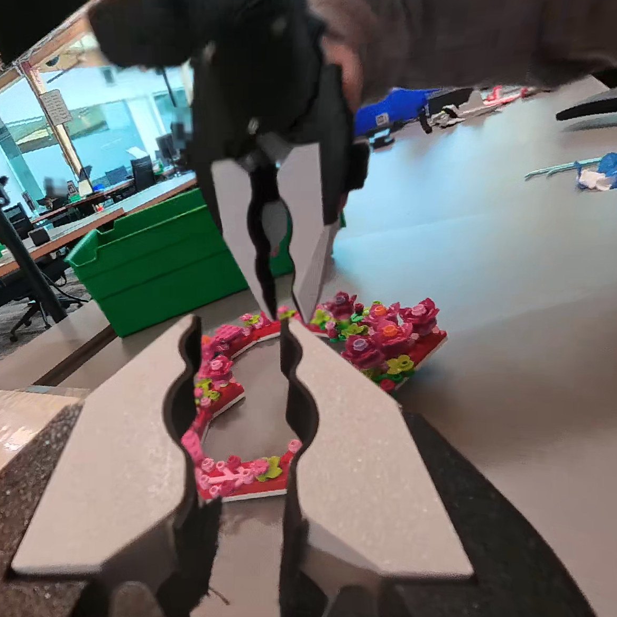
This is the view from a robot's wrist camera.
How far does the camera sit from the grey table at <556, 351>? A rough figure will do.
26 centimetres
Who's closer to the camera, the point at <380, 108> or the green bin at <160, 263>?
the green bin at <160, 263>
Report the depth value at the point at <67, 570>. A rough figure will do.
5 centimetres
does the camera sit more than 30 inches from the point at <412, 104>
yes
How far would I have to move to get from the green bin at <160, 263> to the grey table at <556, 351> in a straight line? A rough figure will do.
35 centimetres
